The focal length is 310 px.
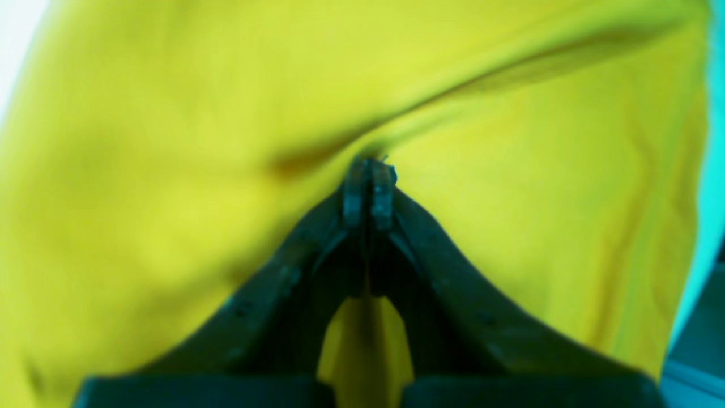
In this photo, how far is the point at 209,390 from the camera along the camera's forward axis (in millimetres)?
42

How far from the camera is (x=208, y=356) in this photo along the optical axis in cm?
5.1

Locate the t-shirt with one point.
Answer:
(169, 169)

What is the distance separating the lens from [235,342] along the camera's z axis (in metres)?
0.054

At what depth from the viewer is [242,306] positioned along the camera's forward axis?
0.062 metres
